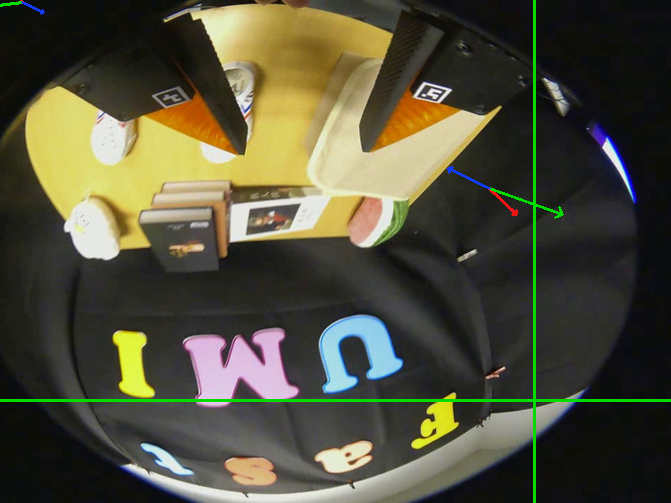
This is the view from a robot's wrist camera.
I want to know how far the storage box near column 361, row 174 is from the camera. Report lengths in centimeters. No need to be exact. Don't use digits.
thirty-six centimetres
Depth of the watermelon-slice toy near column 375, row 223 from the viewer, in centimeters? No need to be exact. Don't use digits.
sixty-eight centimetres
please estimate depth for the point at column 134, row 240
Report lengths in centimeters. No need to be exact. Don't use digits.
fifty-five centimetres
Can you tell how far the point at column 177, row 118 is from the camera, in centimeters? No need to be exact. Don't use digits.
seven centimetres
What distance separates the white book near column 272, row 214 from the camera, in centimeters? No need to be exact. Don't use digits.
fifty-seven centimetres
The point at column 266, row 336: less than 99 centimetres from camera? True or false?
true
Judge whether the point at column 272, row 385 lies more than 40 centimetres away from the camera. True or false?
true
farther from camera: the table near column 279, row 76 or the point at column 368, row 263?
the point at column 368, row 263
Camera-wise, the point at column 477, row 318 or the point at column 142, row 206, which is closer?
the point at column 142, row 206
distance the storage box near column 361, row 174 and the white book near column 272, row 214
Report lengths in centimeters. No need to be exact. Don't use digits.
thirty centimetres
